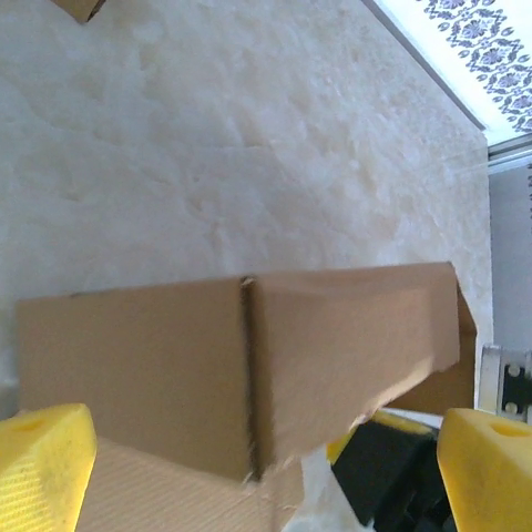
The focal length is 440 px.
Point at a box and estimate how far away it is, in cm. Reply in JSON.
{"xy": [217, 379], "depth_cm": 11.8}
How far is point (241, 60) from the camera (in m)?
0.36
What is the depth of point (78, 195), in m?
0.25
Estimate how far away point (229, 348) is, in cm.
11.6
